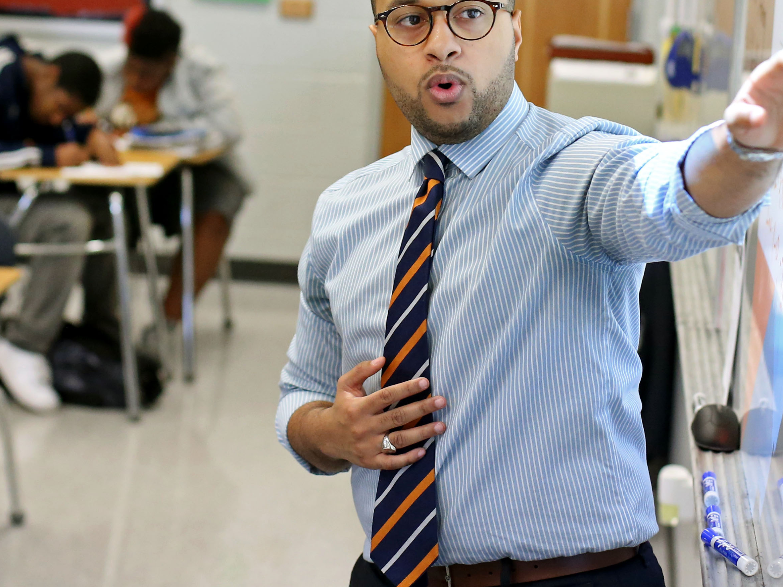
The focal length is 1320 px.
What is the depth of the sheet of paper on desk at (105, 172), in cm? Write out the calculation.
Endpoints: (60, 173), (164, 172)
Actual size: about 31.6 cm
Size in pixels = sqrt((164 - 60)^2 + (173 - 172)^2) = 104 px
Depth = focal length * actual size / size in pixels = 1320 * 31.6 / 104 = 401.1 cm
